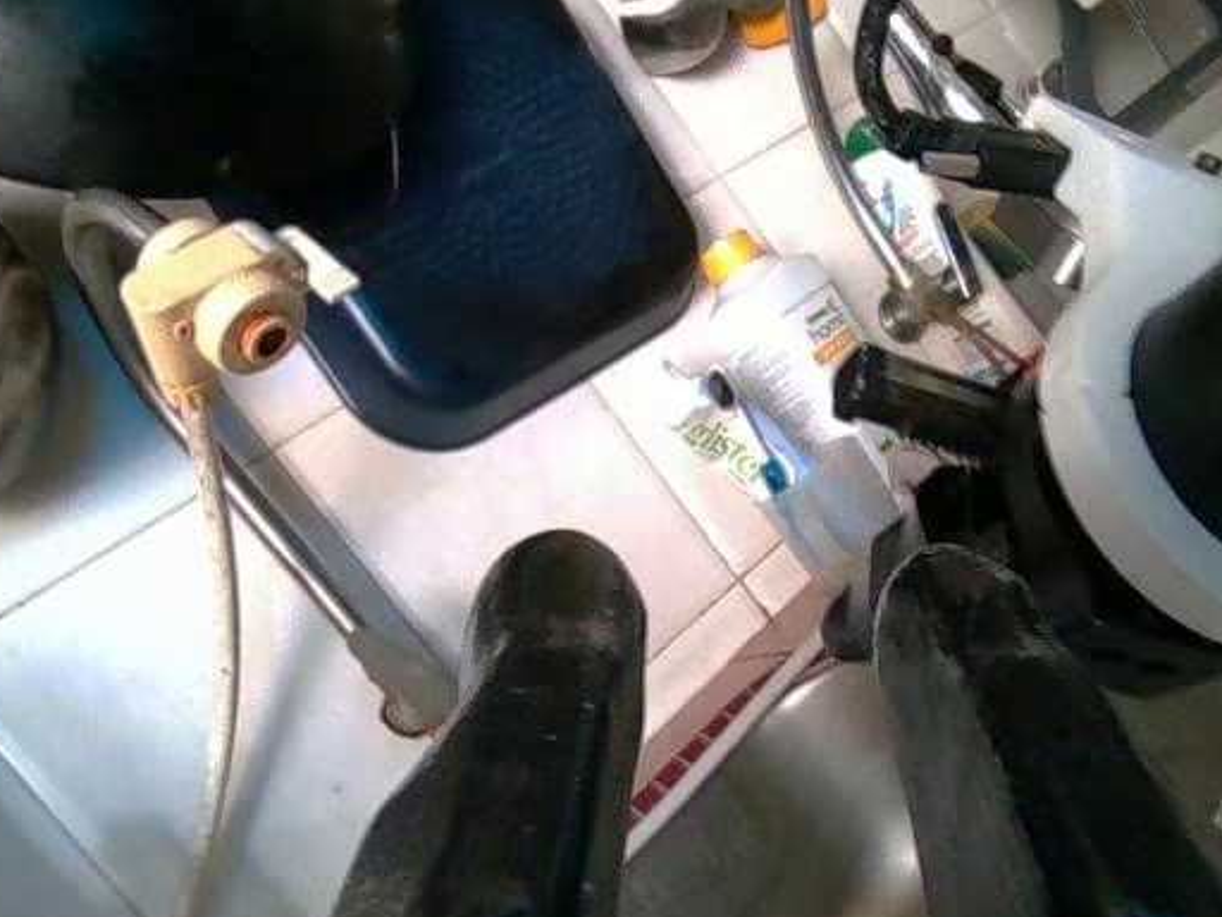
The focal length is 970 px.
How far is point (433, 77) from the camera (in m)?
0.567
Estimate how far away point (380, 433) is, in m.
0.564
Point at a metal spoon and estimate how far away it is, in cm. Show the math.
Location: (671, 8)
Edges: (619, 17), (726, 17)
Span in pixels = 726 - 619 = 107 px
Actual span ~ 7.9 cm
Depth = focal length * actual span / span in pixels = 970 * 7.9 / 107 = 71.6 cm
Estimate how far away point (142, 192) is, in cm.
41.3
